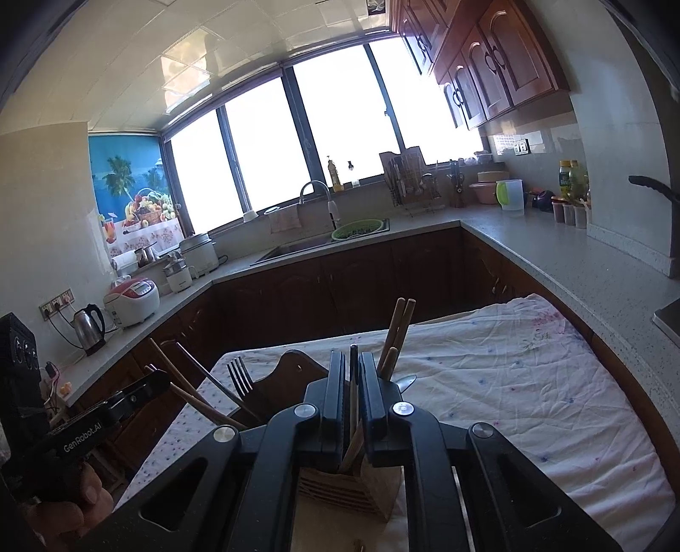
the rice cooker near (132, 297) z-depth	94 centimetres
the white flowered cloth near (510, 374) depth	32 centimetres
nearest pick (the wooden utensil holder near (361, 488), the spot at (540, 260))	the wooden utensil holder near (361, 488)
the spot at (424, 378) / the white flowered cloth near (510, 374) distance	14 centimetres
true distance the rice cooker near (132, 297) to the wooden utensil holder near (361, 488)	130 centimetres
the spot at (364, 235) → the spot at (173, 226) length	179 centimetres
